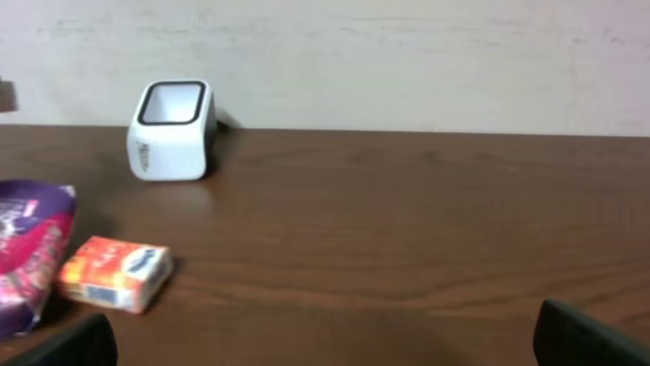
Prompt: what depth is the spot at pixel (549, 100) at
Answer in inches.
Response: 22.2 inches

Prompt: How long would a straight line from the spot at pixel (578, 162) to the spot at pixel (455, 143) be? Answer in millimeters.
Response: 147 millimeters

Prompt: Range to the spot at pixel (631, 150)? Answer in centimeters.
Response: 54.0 centimeters

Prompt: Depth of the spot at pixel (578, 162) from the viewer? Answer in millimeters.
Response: 513 millimeters

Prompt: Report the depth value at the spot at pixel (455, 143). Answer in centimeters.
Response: 56.3 centimeters

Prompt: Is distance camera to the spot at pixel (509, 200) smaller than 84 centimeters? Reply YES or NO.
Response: YES

